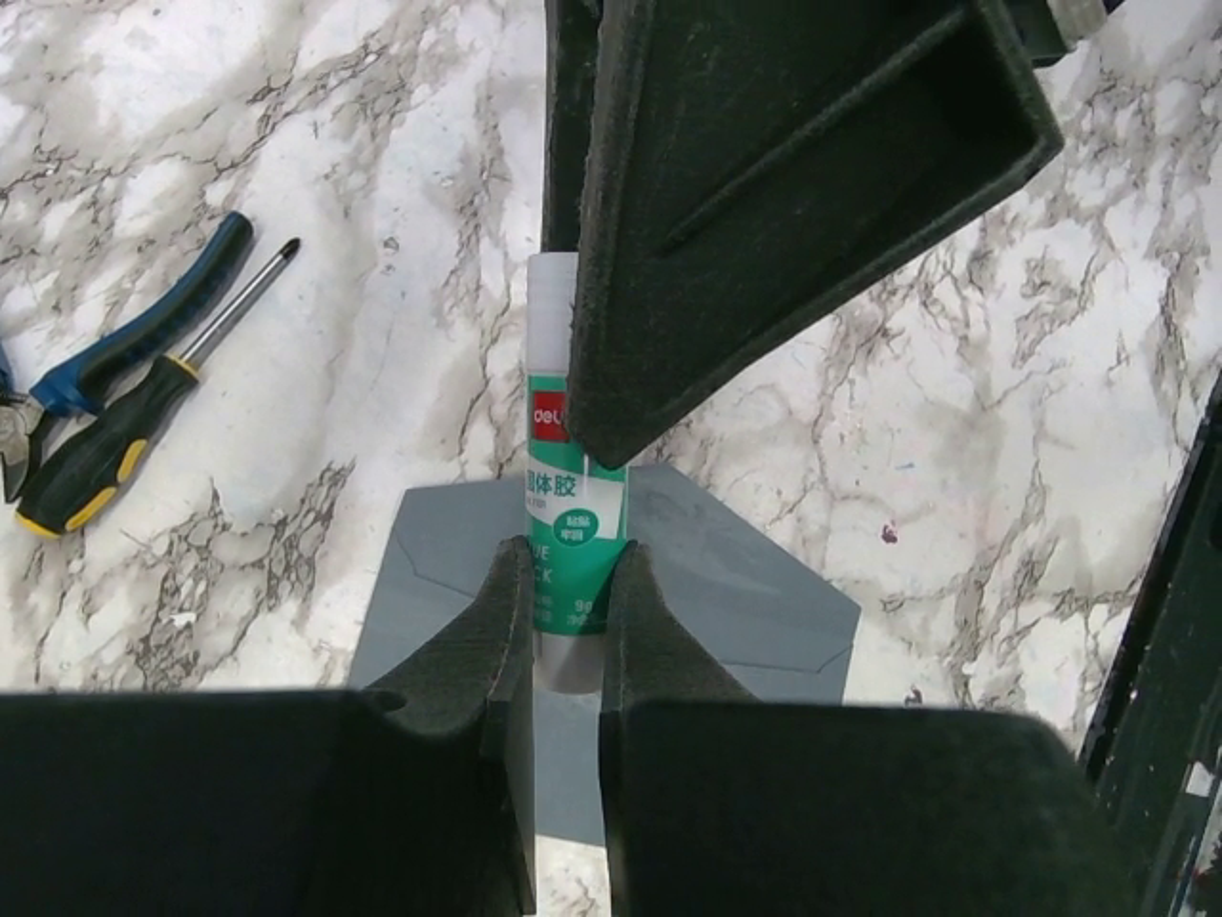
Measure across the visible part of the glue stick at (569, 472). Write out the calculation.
True size ~ 1.8 cm
Endpoints: (527, 472), (625, 472)
Size in pixels = 625 - 527 = 98 px
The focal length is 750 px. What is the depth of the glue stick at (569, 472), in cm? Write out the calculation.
Depth = focal length * true size / size in pixels = 750 * 1.8 / 98 = 13.8 cm
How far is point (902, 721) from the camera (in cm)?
3.4
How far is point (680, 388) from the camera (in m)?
0.120
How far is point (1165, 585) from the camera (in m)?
0.397
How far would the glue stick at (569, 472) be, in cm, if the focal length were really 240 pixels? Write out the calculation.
Depth = focal length * true size / size in pixels = 240 * 1.8 / 98 = 4.4 cm
